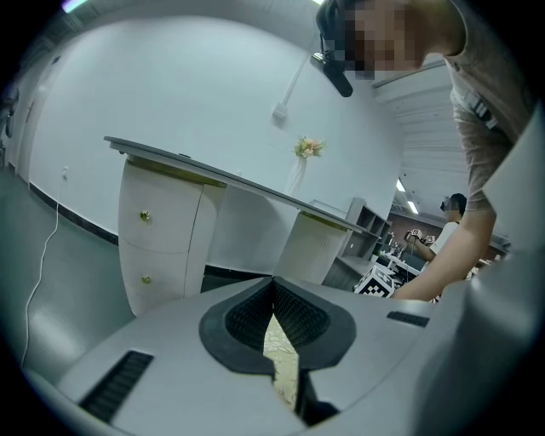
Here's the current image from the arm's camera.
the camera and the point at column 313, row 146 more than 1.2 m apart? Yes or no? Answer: no
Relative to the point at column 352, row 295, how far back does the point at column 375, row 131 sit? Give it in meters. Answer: 1.026 m
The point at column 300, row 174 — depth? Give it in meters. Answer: 0.589 m
